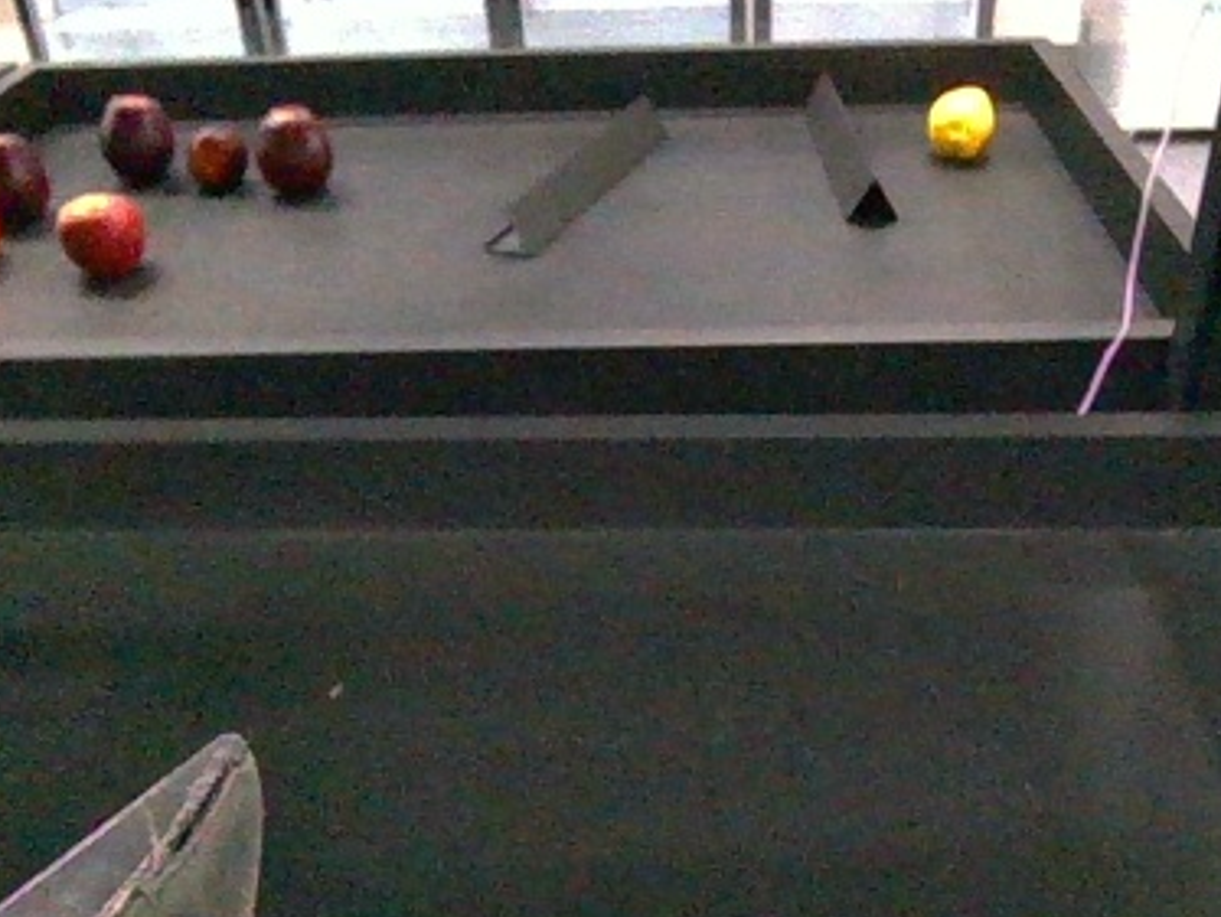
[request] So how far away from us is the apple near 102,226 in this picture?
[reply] 114.6 centimetres
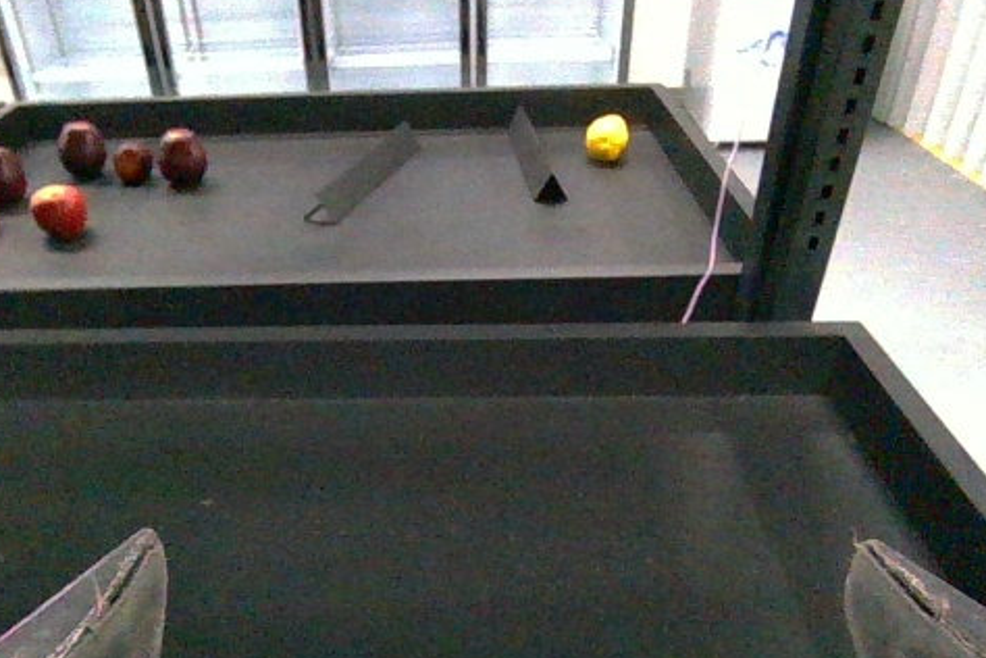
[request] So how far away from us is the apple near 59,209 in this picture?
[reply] 114.4 centimetres
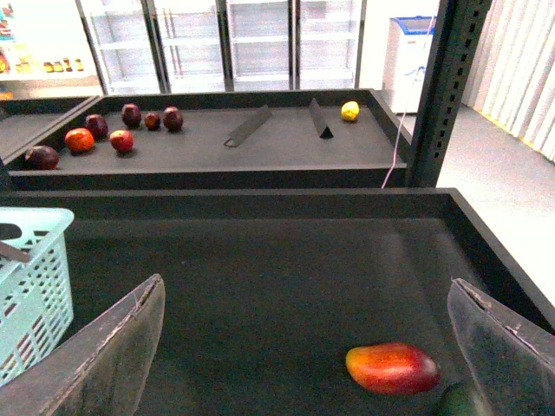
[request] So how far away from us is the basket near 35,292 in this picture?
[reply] 46.7 centimetres
